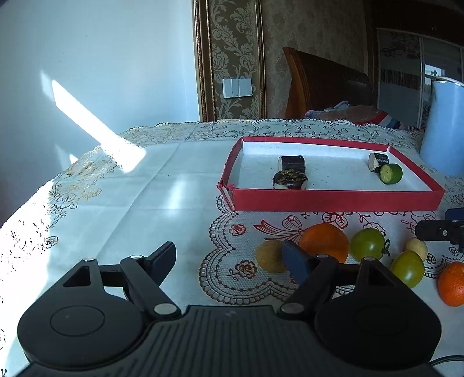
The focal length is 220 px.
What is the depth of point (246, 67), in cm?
90.9
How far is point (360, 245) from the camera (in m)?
0.16
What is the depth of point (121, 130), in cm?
75.4
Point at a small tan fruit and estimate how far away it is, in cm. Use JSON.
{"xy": [268, 254], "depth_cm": 16.0}
